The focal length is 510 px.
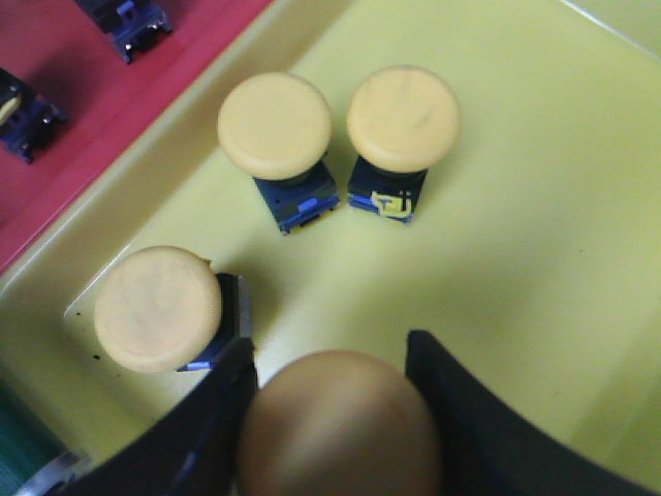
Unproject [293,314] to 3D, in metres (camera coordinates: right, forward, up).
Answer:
(-0.015, 0.227, -0.035)

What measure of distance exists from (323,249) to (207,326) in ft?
0.29

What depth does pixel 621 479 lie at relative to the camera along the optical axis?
0.06 metres

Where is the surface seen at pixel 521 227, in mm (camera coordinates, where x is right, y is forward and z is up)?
(89, 233, 4)

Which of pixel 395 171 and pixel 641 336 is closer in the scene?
pixel 395 171

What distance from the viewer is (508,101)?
9.85 inches

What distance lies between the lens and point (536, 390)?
214 millimetres

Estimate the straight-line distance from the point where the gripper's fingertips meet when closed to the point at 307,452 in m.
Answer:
0.03

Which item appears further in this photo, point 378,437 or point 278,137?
point 278,137

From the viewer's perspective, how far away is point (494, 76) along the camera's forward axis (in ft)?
0.83

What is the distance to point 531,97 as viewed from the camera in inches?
9.85

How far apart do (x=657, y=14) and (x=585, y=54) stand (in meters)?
0.03

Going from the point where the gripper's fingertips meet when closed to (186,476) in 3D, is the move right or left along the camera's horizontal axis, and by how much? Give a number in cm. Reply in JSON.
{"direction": "left", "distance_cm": 2.1}

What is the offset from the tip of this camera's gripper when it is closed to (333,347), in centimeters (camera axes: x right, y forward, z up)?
(0.0, 11.0, -1.8)

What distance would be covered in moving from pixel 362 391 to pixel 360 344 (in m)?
0.13

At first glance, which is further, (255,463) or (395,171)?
(395,171)

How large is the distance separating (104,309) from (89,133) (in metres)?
0.13

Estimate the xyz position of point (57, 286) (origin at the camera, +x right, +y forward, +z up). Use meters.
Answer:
(-0.116, 0.221, -0.022)

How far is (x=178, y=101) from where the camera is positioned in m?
0.22

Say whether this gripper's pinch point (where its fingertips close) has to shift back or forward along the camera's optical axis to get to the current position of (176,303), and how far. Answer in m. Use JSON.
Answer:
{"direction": "forward", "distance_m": 0.039}

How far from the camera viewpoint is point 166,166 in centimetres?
23.3

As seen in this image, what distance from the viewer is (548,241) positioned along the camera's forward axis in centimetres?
23.1

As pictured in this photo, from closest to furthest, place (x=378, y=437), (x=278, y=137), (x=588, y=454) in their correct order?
(x=378, y=437) → (x=278, y=137) → (x=588, y=454)

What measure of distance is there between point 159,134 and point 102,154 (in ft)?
0.08

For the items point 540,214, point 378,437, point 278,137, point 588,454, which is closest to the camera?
point 378,437

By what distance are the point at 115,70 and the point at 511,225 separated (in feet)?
0.69

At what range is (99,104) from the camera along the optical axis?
0.846 feet
